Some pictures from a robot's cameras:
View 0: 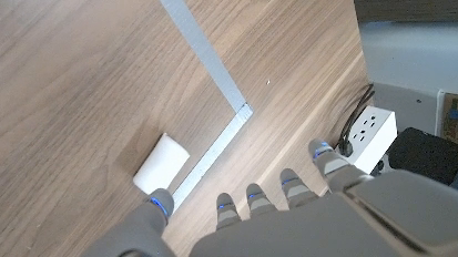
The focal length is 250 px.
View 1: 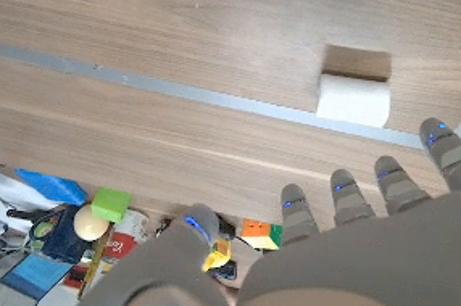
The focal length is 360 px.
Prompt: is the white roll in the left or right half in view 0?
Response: left

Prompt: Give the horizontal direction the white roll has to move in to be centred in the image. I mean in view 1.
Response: left

